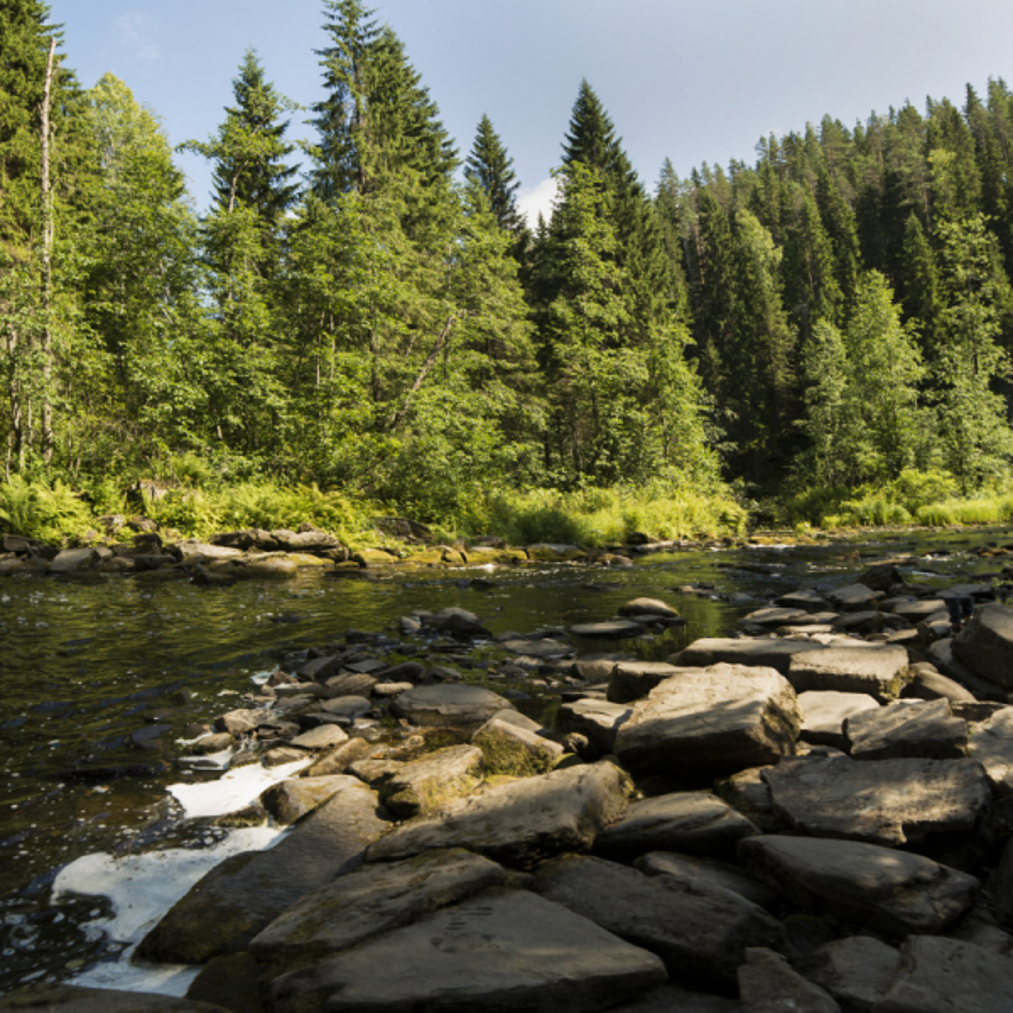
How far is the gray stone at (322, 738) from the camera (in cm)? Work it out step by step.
Edges: (291, 745), (341, 728)
Real size ≈ 36.2 cm
Apparent size = √((341 - 291)² + (745 - 728)²) = 53 px
Focal length ≈ 650 px
Depth = focal length × real size / apparent size = 650 × 36.2 / 53 = 444.0 cm
